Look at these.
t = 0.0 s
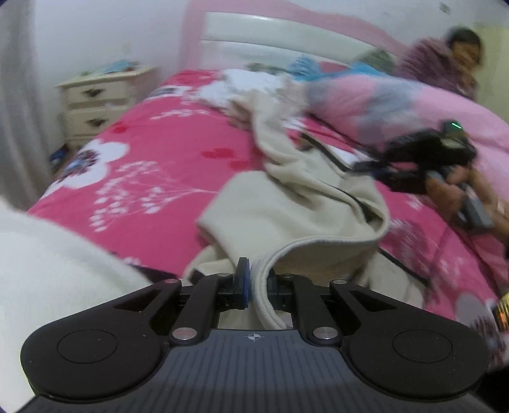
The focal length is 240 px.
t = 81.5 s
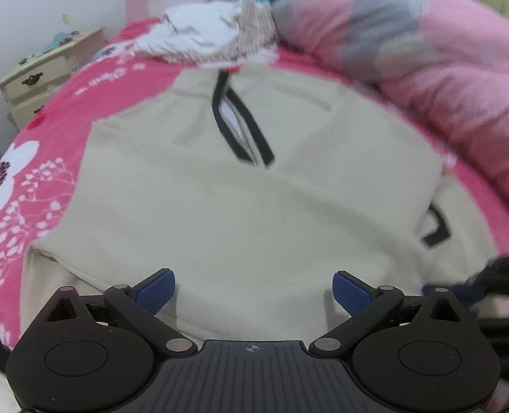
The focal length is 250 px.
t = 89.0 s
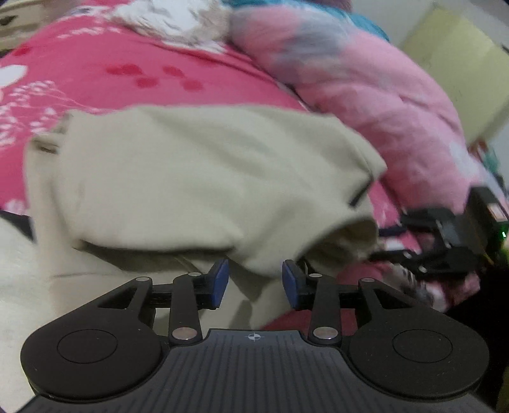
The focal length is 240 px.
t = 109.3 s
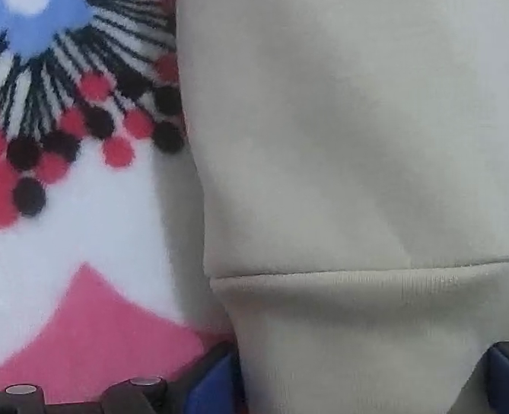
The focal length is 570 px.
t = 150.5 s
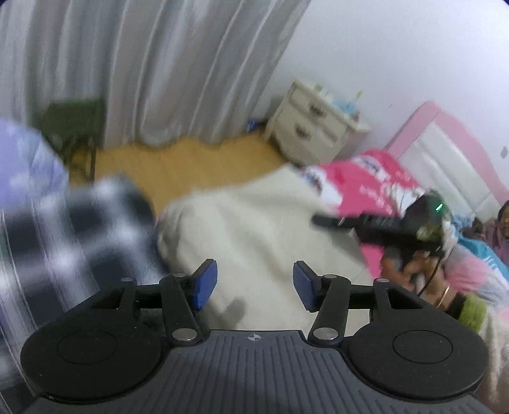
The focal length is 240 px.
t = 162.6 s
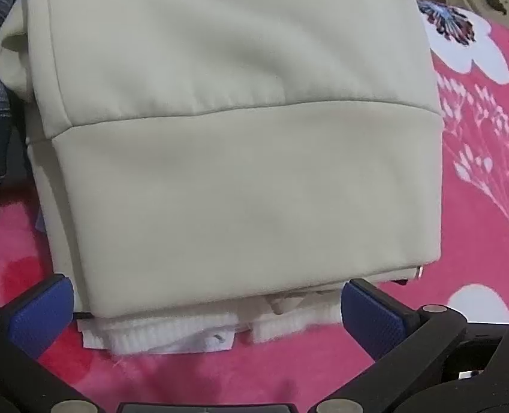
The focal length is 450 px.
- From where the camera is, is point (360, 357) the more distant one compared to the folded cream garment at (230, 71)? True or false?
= True.
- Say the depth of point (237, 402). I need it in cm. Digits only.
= 25.9
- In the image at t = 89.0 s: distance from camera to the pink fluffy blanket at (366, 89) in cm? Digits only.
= 46.5
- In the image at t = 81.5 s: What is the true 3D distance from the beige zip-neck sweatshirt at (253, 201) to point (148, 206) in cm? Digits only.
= 10.1
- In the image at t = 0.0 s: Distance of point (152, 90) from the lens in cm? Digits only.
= 127.5
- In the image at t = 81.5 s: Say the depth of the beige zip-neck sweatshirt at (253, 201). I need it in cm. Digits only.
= 23.0
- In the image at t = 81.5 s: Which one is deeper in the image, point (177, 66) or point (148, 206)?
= point (177, 66)
